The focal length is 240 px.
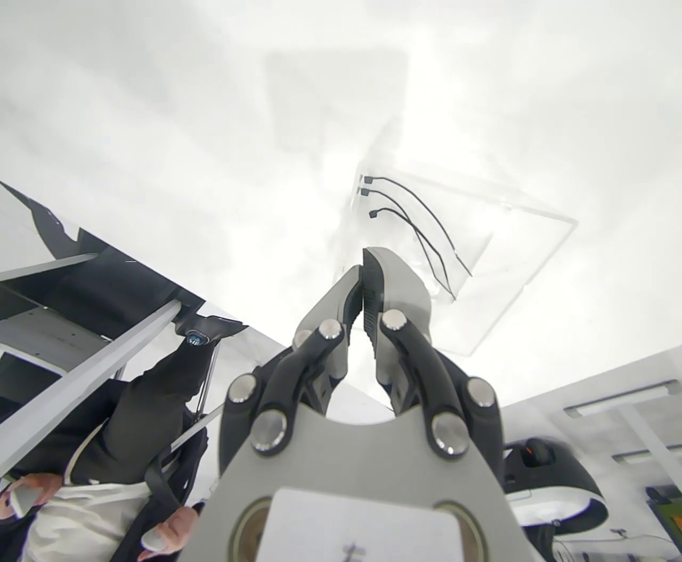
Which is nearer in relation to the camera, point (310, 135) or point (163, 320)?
point (310, 135)

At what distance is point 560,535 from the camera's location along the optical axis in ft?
4.693

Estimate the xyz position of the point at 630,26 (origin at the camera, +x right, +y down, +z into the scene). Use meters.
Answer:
(0.110, -0.097, 0.096)

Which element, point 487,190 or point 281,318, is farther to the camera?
point 281,318

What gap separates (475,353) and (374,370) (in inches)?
3.75

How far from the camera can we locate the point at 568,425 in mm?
1402

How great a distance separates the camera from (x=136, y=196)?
15.7 centimetres

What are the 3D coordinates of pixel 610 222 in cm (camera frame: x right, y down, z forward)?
(14.6, -2.4, 13.9)

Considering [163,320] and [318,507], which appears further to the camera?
[163,320]

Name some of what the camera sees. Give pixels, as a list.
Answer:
- clear tray [533, 256]

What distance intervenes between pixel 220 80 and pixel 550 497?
2.152 metres

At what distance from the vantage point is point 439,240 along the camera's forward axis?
0.155 m

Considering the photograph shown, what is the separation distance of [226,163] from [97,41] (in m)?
0.074

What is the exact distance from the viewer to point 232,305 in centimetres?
20.3

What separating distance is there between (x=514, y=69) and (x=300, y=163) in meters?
0.112

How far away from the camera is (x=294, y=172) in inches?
5.51

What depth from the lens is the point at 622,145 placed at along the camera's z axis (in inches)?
4.66

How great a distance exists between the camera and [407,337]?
0.075 m
